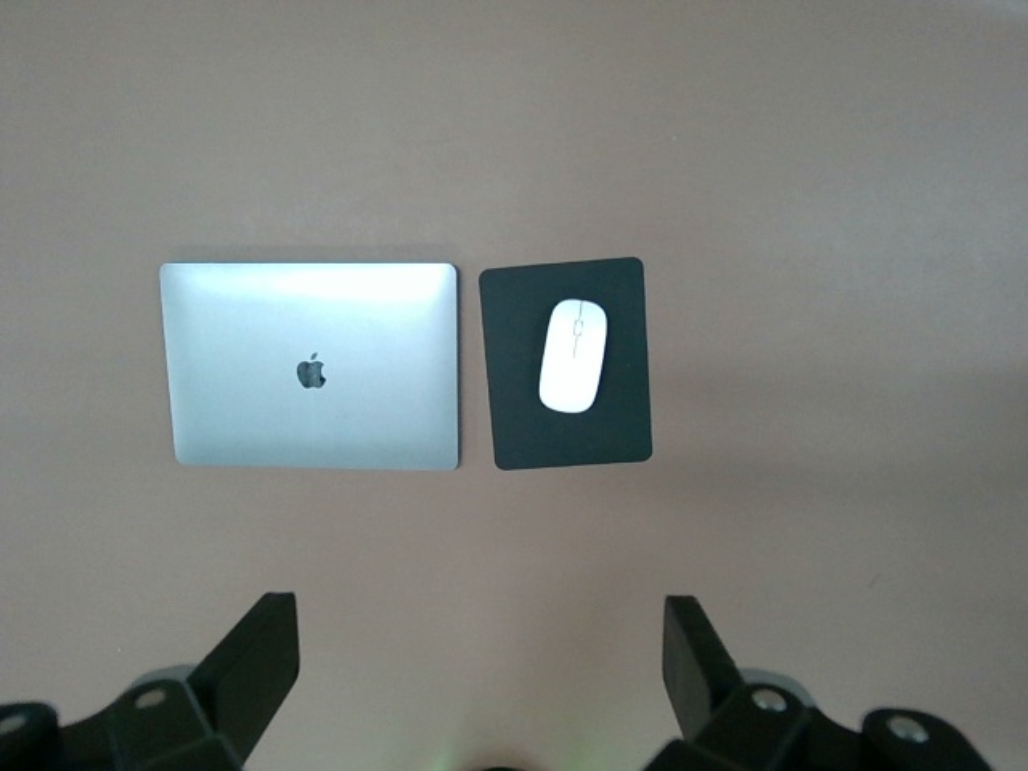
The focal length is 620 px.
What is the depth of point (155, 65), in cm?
60.2
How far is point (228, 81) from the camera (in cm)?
60.2
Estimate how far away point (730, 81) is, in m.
0.586
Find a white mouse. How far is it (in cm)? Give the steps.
Position in the image: (575, 333)
Edge pixels: (565, 412), (581, 299)
Span in pixels = sqrt((581 - 565)^2 + (412 - 299)^2) = 114 px
True span ≈ 11.3 cm
Distance = focal length * true span / span in pixels = 620 * 11.3 / 114 = 61.5 cm
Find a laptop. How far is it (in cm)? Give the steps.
Position in the image: (318, 365)
Edge pixels: (167, 367), (456, 367)
Span in pixels = 456 - 167 = 289 px
True span ≈ 30.5 cm
Distance = focal length * true span / span in pixels = 620 * 30.5 / 289 = 65.4 cm
